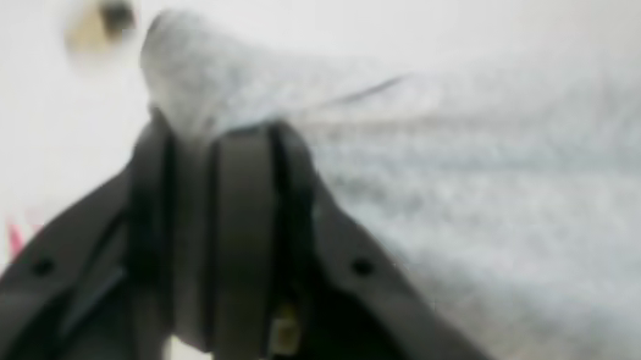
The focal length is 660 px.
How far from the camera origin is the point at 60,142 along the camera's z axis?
1.459ft

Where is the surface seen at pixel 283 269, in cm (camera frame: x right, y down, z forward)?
(-0.6, 1.3, 9.9)

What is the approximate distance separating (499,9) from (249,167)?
1.168ft

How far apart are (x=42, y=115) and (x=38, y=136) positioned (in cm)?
1.8

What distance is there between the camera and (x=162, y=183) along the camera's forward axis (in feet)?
0.324

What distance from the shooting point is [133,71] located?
1.517ft

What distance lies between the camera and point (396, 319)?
3.06 inches

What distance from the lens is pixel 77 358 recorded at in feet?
0.258

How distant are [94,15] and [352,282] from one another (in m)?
0.472

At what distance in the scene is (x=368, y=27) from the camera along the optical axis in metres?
0.437

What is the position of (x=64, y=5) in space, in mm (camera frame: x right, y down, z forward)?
(-205, -140, 510)

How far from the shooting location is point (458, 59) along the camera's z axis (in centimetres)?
41.1

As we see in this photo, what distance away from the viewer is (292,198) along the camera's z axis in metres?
0.101

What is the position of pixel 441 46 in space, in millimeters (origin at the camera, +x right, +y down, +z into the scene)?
(70, -80, 419)

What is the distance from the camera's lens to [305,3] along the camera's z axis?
18.04 inches
